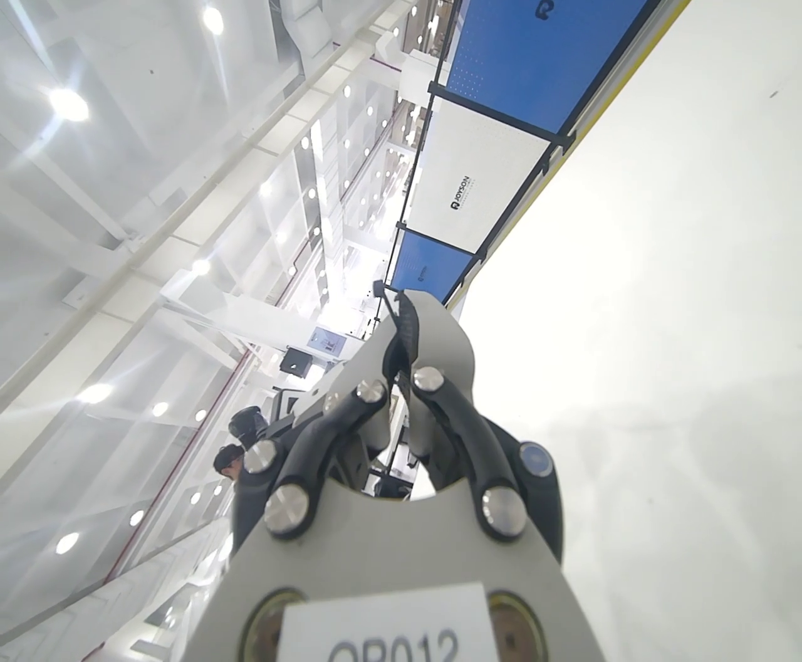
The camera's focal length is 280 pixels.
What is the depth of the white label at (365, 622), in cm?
4.6
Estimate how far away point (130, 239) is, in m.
3.211
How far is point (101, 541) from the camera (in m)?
3.793
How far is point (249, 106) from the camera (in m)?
3.982
